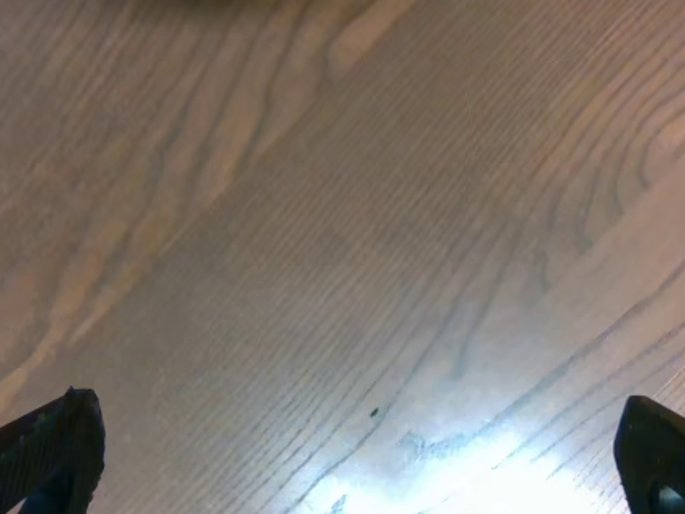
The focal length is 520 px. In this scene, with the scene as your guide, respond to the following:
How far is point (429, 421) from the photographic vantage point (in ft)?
1.052

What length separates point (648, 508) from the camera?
0.085 meters

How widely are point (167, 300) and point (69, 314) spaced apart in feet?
0.190

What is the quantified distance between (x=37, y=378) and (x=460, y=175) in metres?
0.279

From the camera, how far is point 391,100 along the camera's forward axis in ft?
0.998

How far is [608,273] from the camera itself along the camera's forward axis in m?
0.315

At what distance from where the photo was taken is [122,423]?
31.7 centimetres

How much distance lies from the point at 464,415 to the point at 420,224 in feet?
0.398

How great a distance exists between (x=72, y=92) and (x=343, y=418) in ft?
0.820

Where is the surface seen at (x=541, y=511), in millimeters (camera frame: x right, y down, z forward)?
(127, 161, 327)

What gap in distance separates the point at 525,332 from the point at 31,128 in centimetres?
31.7

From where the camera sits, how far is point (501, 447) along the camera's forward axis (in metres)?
0.323

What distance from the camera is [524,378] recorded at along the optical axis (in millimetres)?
320

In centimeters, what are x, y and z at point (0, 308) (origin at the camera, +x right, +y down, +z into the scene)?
(-20.1, 3.0, 31.0)

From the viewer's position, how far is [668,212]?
0.313m

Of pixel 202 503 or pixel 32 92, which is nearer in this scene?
pixel 32 92

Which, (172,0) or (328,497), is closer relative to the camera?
(172,0)

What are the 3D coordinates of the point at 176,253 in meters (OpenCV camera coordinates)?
(-0.097, -0.002, 0.310)

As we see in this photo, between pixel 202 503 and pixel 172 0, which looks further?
pixel 202 503

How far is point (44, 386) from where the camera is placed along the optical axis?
31.5 cm

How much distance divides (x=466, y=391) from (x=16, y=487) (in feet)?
0.914
